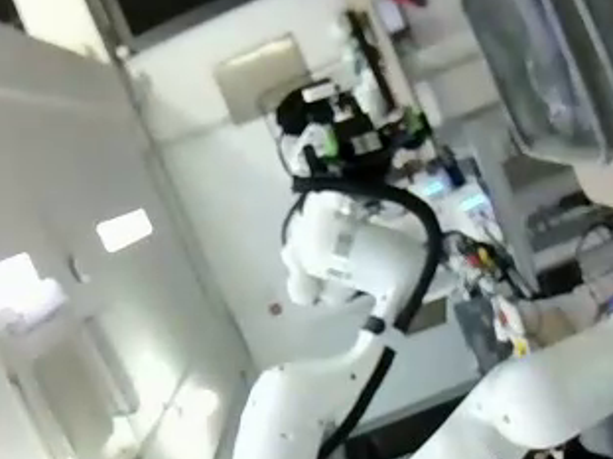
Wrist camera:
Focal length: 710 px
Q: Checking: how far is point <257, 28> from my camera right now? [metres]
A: Approx. 6.060 metres
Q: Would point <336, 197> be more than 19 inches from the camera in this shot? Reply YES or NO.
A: YES
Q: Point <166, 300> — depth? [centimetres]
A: Approx. 493.8 centimetres
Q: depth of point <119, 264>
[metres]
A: Approx. 4.409 metres
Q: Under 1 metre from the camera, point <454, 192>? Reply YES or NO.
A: NO
